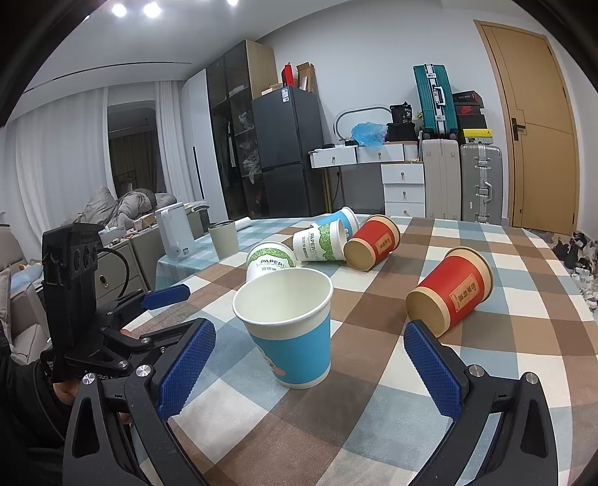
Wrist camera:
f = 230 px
[request] distance from camera to pixel column 376, row 76?
[reply] 210.6 cm.
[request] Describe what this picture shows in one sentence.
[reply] Several paper cups, one standing upright in front and others lying on their sides, are on a checked tablecloth in a room, with black gripper jaws with blue pads in the foreground.
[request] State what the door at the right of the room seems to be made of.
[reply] It seems to be made of wood.
[request] Give the depth of pixel column 236, row 117 relative to the camera.
[reply] 294.0 cm.
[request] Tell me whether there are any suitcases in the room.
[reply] Yes, there are suitcases near the back wall.
[request] Need depth of pixel column 379, row 139 from the camera.
[reply] 203.9 cm.
[request] how far away is the checked tablecloth at column 392, row 411 from the camera in this shot
[reply] 14.1 cm.
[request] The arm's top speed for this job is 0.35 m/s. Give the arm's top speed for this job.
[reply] The arm's top speed is 0.35 m/s.
